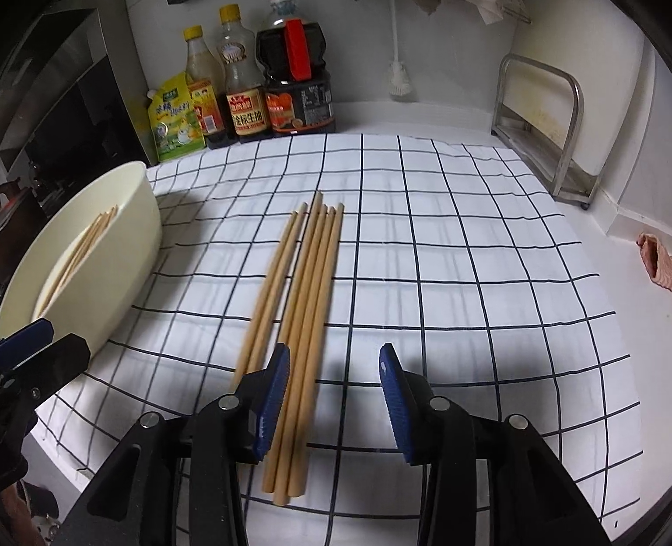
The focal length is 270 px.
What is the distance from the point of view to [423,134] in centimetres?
37.5

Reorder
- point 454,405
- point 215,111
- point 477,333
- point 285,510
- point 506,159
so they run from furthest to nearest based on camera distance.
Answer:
point 215,111, point 506,159, point 477,333, point 285,510, point 454,405

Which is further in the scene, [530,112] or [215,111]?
[215,111]

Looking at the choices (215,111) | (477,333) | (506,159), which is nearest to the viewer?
(477,333)

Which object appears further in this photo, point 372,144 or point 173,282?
point 372,144

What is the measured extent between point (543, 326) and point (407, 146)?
255mm

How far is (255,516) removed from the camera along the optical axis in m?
0.094

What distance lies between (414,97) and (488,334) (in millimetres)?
406

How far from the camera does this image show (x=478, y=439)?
2.41 inches

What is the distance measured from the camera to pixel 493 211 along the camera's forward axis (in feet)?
0.742

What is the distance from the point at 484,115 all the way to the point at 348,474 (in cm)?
53.3

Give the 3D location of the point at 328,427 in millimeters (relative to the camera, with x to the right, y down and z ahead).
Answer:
(-4, 84, 129)

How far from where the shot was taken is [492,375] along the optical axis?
0.445ft

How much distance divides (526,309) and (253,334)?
7.60 inches

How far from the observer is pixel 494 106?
35.3 centimetres

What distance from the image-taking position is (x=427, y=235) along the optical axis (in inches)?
8.60

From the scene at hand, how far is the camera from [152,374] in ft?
0.506

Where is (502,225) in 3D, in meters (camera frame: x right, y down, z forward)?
(0.154, -0.047, 0.214)

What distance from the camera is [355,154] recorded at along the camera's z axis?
30.3cm

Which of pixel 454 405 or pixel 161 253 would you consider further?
pixel 161 253

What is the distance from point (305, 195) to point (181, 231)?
0.141m

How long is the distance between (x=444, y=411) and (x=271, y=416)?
5.5cm

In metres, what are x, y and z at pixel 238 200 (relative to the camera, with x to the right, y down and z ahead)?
(-0.109, -0.082, 0.280)
